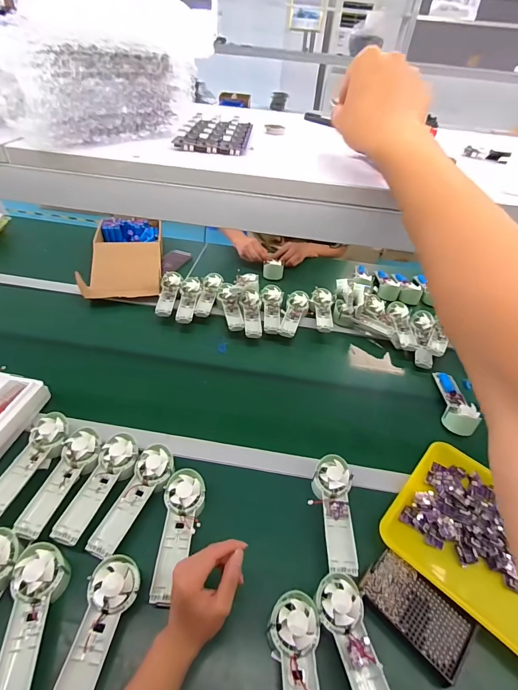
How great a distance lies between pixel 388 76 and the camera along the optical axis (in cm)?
30.3

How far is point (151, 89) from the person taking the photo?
0.402 metres

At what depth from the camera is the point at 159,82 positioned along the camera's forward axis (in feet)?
1.333

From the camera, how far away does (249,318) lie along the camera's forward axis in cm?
92.3

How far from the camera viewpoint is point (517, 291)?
211 mm

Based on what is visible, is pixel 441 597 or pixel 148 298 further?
pixel 148 298

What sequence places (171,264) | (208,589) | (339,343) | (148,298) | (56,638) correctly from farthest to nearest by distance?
(171,264), (148,298), (339,343), (56,638), (208,589)

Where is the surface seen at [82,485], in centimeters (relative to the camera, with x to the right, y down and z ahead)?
(-28.5, 22.6, 56.1)

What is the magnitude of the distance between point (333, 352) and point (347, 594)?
21.00 inches

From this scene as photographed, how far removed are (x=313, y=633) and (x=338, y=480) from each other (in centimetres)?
21.1

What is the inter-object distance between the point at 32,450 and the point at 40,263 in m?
1.147

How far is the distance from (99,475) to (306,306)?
646 mm

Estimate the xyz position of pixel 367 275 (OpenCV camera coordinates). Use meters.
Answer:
(0.346, -0.221, 1.108)

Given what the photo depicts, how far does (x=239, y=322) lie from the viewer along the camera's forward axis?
35.38 inches

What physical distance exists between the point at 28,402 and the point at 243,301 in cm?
54.4

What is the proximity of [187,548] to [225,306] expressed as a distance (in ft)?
1.950

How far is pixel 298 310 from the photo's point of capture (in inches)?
37.85

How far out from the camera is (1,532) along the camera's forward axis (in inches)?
19.34

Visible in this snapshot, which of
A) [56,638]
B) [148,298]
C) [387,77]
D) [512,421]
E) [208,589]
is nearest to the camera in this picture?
[512,421]

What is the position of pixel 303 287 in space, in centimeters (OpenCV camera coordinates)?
(14.2, -18.6, 112.6)

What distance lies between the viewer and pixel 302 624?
430mm

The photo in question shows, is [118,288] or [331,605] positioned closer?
[331,605]

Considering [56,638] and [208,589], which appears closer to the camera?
[208,589]
